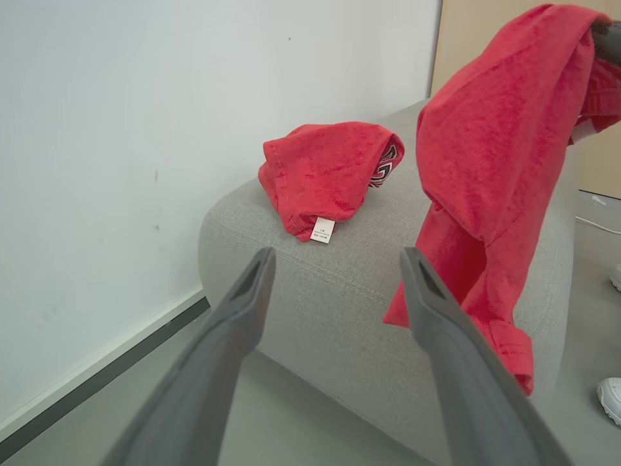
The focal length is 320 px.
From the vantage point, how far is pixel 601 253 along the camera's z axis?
91.2 centimetres

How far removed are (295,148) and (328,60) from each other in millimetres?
554

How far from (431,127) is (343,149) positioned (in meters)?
0.23

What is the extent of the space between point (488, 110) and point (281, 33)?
67.3 cm

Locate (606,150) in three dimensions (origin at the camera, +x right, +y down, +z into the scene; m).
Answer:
(1.220, -0.346, 1.158)

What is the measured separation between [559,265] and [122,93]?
0.71 m

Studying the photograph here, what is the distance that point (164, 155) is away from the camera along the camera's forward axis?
602mm

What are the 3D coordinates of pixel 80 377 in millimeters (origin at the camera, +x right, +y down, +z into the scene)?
(-423, 266, 577)

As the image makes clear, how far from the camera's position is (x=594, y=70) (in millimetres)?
185

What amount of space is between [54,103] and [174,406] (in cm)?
55.7

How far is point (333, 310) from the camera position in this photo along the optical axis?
39.8 centimetres

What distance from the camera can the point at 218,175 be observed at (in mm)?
710

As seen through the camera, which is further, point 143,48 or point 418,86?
point 418,86

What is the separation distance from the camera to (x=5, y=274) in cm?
46.2

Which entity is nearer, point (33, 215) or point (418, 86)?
point (33, 215)

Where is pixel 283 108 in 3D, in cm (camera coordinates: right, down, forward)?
(-6.6, -31.1, 79.7)

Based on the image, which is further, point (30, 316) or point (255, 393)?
point (255, 393)

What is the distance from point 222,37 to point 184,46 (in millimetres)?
86

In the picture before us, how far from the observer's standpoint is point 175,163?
2.044 feet

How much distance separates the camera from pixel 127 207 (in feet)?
1.89

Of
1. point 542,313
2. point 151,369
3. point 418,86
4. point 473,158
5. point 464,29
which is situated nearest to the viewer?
point 473,158

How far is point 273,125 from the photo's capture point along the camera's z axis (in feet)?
2.60

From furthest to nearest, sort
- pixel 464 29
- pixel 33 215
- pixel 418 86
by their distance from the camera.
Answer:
pixel 418 86 > pixel 464 29 > pixel 33 215
